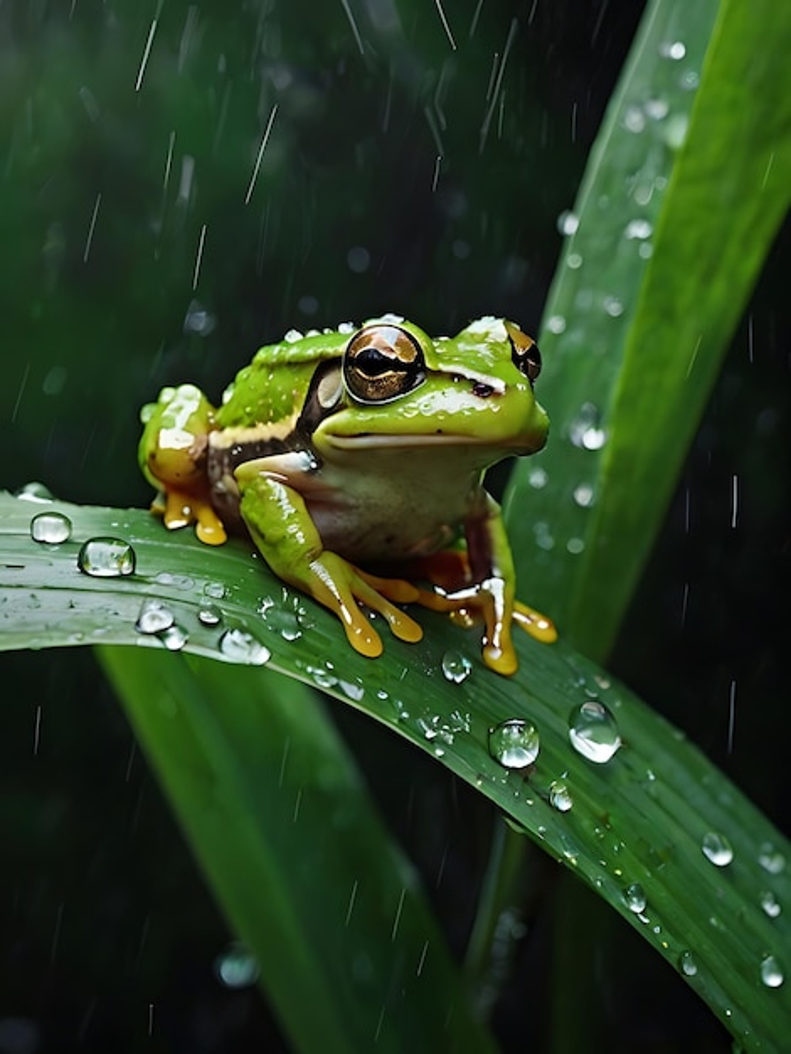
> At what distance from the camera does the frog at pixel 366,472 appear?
5.7 inches.
